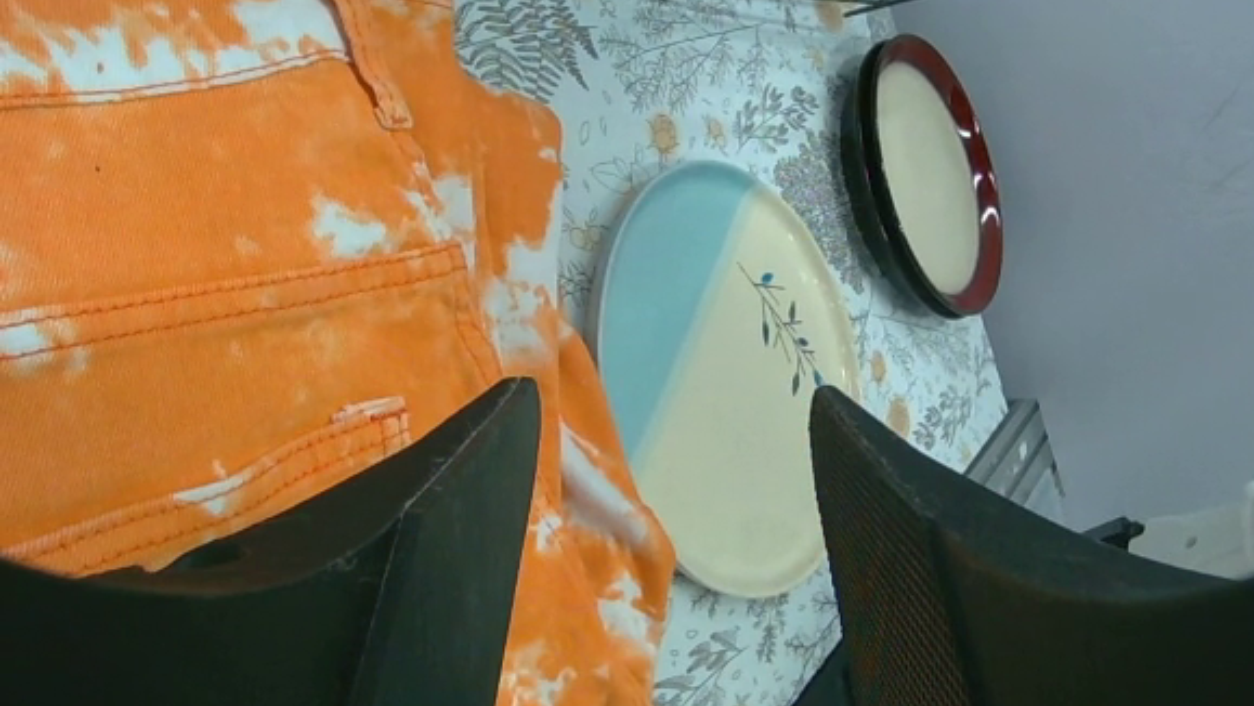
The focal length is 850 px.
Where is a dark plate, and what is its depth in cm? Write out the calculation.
Position in the image: (869, 189)
Edges: (885, 41), (954, 316)
Size in pixels = √((954 - 885)² + (316 - 41)²) = 284 px
True size ≈ 19.0 cm
Depth = focal length × true size / size in pixels = 850 × 19.0 / 284 = 56.9 cm
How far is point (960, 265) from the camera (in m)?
0.618
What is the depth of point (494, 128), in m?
0.298
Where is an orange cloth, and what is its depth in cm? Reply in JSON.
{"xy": [282, 226], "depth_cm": 22.1}
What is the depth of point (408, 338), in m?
0.247
